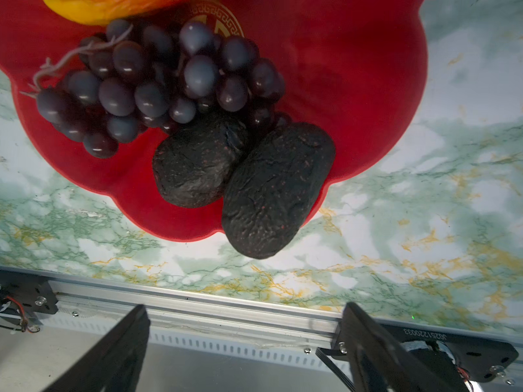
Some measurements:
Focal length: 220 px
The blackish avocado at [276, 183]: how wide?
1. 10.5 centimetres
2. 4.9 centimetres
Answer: 2
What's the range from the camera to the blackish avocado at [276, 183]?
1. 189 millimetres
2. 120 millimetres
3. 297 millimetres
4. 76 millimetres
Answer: 2
